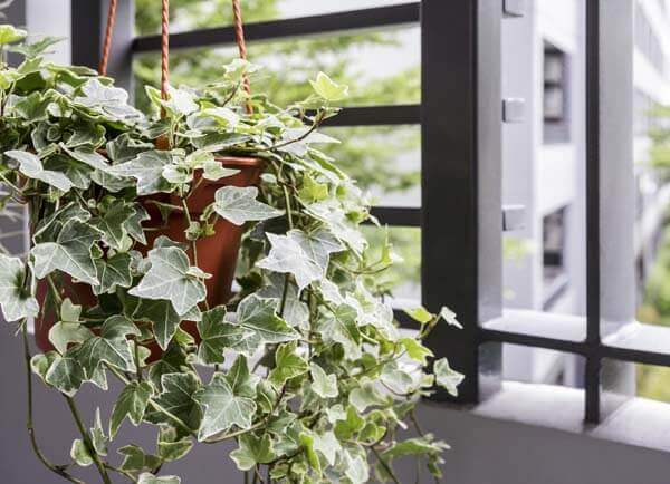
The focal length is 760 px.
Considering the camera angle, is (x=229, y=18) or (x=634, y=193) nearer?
(x=634, y=193)

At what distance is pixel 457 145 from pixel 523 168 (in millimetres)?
5892

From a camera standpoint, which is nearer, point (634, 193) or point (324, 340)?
point (324, 340)

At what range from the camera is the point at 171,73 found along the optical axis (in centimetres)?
529

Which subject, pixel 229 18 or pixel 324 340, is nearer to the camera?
pixel 324 340

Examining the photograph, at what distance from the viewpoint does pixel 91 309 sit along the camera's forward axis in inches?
23.9

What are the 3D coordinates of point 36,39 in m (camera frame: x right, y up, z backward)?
(-0.55, 0.37, -1.40)

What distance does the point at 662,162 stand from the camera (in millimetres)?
8500

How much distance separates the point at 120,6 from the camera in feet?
4.22

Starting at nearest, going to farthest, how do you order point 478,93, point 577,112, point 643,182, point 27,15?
point 478,93
point 27,15
point 577,112
point 643,182

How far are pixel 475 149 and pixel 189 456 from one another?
1.92 ft

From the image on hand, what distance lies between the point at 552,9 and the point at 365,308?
8.44 metres

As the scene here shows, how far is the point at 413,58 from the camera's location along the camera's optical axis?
23.7ft

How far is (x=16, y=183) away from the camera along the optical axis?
23.7 inches

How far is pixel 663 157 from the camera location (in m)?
8.62

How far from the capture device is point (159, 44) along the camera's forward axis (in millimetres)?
1272

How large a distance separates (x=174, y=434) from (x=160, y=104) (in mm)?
272

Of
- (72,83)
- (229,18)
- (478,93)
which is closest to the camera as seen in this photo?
(72,83)

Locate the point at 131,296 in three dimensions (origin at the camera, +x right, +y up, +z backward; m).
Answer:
(-0.16, -0.04, -0.59)

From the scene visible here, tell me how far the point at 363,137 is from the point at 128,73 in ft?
16.4

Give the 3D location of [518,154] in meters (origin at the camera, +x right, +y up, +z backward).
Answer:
(1.59, 0.76, -6.60)

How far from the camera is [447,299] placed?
0.91 meters

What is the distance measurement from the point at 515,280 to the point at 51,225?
6956mm
